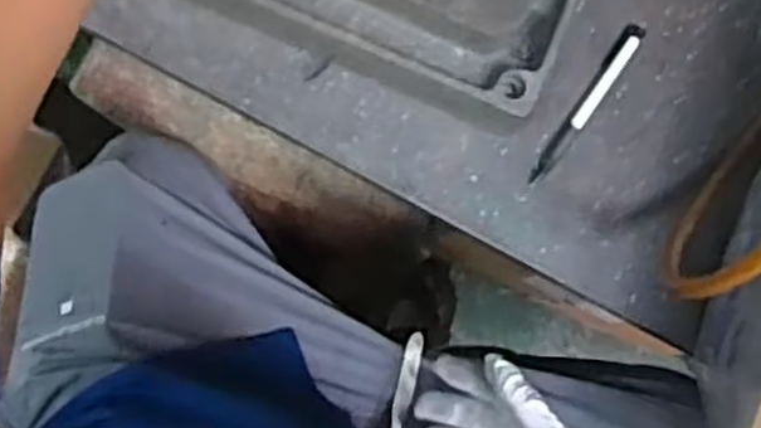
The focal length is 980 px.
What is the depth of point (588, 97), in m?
0.704
